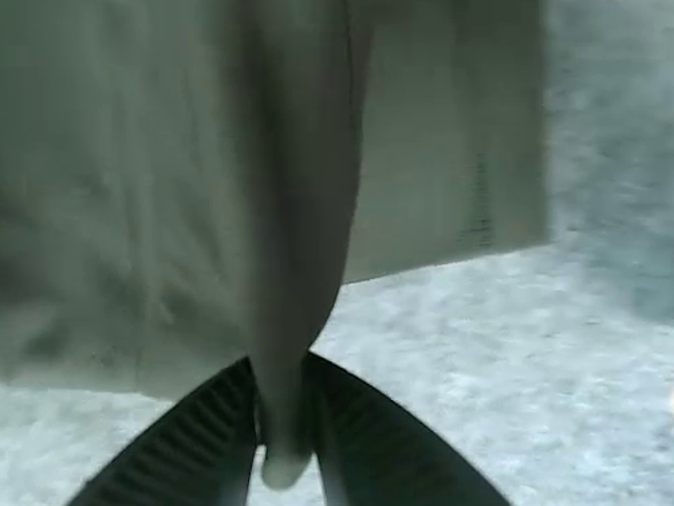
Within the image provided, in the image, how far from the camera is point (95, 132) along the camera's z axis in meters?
0.17

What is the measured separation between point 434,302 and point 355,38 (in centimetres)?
9.0

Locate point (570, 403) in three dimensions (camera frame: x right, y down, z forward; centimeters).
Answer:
(8.4, 5.4, 21.9)

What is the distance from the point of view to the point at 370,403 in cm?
11.1

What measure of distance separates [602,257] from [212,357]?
0.13 meters

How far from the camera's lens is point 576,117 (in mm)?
183

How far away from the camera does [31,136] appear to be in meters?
0.17

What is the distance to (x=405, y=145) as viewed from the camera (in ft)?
0.56

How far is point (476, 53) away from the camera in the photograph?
0.537 feet

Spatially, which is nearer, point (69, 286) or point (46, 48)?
point (46, 48)

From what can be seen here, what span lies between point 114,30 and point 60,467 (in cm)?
16.0

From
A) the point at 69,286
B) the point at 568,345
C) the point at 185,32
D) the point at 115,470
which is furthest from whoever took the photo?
the point at 568,345

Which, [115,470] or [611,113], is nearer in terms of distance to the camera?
[115,470]

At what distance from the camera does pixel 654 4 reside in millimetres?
172

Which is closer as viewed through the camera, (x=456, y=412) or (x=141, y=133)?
(x=141, y=133)

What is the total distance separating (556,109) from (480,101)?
1.14 inches

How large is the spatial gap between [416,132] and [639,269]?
0.09 meters

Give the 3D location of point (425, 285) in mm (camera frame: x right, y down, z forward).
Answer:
(29, 11, 202)

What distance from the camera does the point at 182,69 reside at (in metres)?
0.16

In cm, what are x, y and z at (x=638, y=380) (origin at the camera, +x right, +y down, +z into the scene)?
(10.7, 4.5, 21.7)

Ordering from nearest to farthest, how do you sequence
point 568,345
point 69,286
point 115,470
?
point 115,470 → point 69,286 → point 568,345

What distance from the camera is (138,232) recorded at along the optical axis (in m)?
0.18

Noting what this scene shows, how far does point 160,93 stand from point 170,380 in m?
0.09
